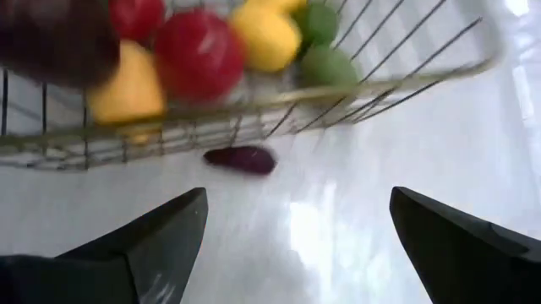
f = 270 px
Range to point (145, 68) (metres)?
0.195
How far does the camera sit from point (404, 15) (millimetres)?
366
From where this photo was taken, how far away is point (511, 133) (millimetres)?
322
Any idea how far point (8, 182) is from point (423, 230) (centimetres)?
29.0
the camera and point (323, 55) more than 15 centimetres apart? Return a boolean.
true
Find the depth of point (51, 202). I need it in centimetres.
21.5
